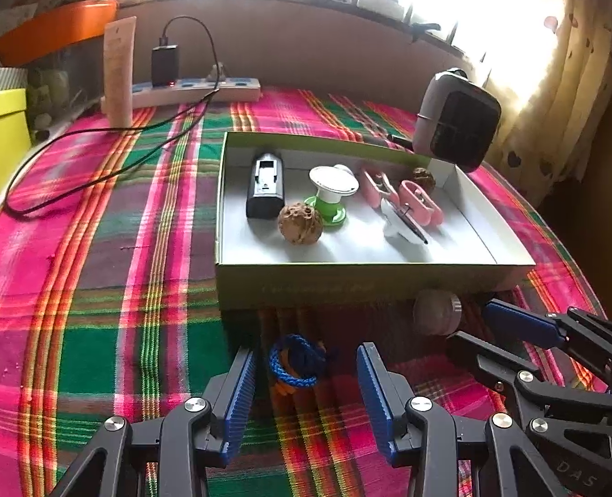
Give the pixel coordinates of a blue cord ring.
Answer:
[295,365]

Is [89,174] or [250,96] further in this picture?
[250,96]

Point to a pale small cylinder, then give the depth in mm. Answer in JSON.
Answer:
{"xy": [436, 310], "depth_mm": 141}

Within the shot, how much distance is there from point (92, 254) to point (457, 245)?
286mm

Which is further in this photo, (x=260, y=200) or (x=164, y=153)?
(x=164, y=153)

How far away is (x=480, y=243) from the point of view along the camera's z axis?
23.7 centimetres

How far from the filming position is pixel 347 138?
1.088 feet

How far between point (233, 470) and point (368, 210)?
20.3cm

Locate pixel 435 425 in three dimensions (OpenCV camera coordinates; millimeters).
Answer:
(36, 48, 60)

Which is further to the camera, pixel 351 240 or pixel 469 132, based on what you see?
pixel 469 132

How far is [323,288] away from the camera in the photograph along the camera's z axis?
5.43 inches

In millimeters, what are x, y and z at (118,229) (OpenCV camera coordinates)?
(-130, -17, 164)

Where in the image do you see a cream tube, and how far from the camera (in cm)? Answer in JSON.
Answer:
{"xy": [119, 72], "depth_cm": 22.2}

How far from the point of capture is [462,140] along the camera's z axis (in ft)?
1.034

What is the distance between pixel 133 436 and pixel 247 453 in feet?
0.180

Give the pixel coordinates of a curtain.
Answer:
(571, 73)

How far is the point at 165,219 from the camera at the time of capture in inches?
7.02

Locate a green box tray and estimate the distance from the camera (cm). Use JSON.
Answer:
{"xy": [352, 283], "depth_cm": 13.9}

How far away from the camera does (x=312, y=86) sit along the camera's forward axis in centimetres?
55.9

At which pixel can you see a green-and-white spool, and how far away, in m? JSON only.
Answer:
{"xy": [329, 192], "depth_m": 0.184}

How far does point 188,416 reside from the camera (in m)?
0.065

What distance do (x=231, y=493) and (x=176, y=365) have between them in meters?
0.064

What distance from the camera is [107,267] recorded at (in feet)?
0.464
